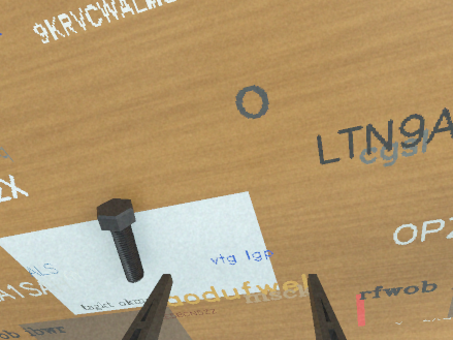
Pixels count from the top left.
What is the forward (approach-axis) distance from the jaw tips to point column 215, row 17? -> 2.0 inches
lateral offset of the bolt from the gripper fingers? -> Left: 2.9 inches
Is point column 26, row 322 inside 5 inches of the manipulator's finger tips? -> No
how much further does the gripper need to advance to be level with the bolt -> 1.4 inches
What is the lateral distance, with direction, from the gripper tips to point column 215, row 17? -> Left: 0.4 inches
